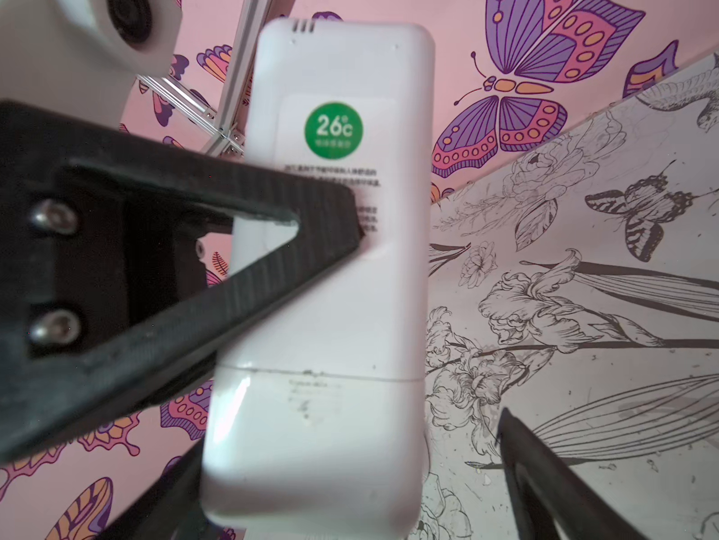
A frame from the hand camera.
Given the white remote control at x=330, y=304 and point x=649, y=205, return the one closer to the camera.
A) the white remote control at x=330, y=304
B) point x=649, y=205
A)
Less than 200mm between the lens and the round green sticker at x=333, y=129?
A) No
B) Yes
B)
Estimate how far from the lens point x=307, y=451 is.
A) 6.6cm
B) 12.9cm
A)
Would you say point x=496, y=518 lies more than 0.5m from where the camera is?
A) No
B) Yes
A)
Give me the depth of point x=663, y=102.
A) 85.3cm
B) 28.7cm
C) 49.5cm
B)
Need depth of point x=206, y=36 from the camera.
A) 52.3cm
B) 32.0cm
A)
